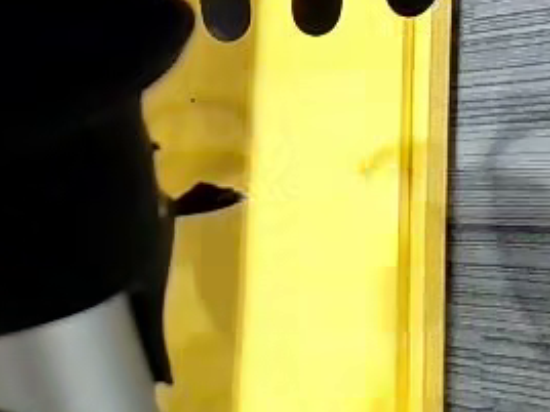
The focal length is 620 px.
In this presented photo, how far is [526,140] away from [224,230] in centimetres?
25.8

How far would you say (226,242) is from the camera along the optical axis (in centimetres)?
43.3

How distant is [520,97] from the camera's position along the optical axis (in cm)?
49.8

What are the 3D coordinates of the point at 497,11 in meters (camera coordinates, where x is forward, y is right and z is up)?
(0.500, 0.187, 0.163)

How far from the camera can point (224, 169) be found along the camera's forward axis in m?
0.43

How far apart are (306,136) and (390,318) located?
0.12m

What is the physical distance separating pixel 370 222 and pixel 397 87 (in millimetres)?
85

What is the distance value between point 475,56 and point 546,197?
5.16 inches

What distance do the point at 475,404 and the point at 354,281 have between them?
0.22 metres

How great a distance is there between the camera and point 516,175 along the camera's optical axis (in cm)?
50.5

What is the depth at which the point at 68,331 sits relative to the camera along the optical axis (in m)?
0.07

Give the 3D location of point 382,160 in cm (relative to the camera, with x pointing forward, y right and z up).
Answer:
(37.7, 6.6, 2.8)

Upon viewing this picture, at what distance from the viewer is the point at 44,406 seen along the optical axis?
72 millimetres

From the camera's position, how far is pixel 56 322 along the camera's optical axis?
6.9 centimetres

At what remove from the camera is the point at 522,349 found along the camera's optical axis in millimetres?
508

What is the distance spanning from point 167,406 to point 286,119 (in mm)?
225

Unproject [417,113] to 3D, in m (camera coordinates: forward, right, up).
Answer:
(0.370, 0.087, 0.056)

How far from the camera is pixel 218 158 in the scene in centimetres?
43.3
